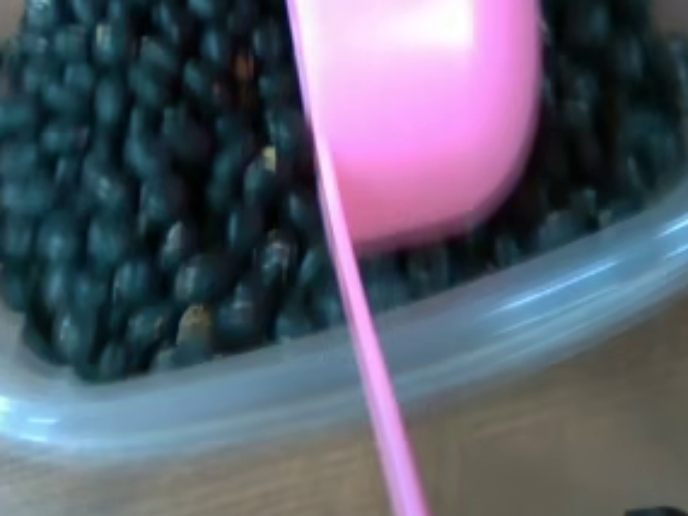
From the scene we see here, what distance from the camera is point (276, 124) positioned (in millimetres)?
158

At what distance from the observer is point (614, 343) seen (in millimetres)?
191

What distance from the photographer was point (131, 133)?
14.9 cm

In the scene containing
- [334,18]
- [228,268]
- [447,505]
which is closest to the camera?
[334,18]

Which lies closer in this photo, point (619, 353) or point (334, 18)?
point (334, 18)

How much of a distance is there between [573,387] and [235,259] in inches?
3.63

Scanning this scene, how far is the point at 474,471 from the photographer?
183mm

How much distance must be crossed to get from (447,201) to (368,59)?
0.027 metres

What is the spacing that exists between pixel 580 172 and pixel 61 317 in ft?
0.320

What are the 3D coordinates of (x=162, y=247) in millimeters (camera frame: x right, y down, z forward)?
(-33, -2, 140)

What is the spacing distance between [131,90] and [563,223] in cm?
8.6

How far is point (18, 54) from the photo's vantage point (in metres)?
0.159

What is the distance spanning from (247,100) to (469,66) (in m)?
0.067

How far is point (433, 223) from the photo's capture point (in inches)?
4.92

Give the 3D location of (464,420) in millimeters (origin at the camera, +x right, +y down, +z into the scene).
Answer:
(28, 38, 186)

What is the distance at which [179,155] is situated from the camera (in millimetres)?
152

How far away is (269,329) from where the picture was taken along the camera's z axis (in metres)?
0.139

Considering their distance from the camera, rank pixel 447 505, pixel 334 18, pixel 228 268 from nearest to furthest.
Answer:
pixel 334 18 < pixel 228 268 < pixel 447 505

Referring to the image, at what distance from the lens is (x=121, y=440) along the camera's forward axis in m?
0.115

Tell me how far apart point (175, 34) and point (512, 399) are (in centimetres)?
11.2

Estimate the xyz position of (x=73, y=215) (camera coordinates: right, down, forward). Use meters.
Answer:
(-0.050, -0.008, 0.142)

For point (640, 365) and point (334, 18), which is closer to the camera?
point (334, 18)

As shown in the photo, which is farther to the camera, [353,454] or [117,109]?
[353,454]
